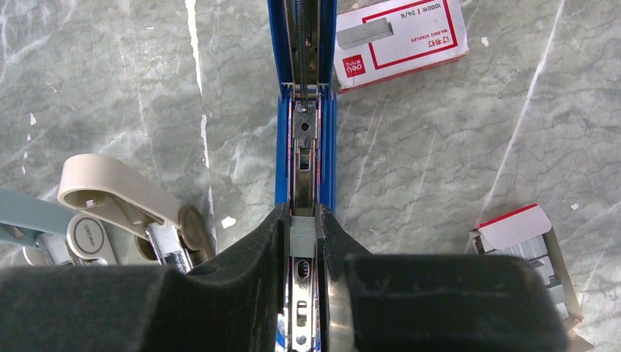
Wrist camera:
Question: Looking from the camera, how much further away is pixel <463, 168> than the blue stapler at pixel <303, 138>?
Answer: About 2.8 cm.

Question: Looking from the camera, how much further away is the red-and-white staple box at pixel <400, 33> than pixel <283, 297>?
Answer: About 4.3 cm.

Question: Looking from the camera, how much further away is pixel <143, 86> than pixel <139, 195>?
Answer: About 4.6 cm.

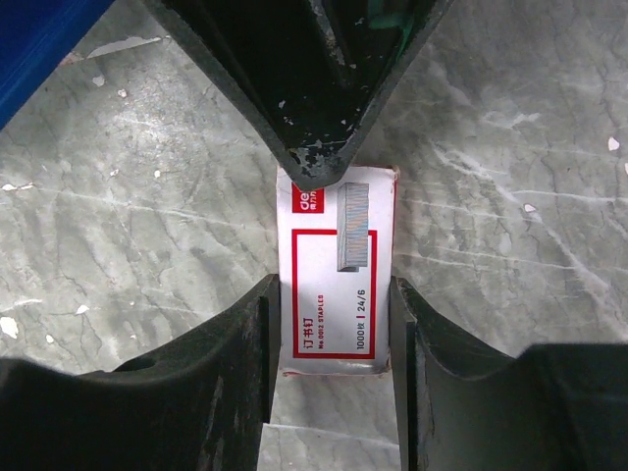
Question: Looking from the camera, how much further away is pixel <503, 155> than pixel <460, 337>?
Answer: About 5.4 cm.

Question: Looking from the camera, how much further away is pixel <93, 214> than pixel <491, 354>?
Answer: About 8.3 cm.

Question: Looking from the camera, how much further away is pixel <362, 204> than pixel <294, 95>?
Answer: About 3.5 cm.

